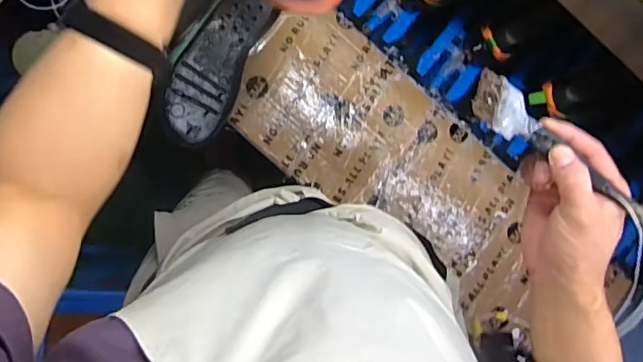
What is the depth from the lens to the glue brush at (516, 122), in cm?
41.0
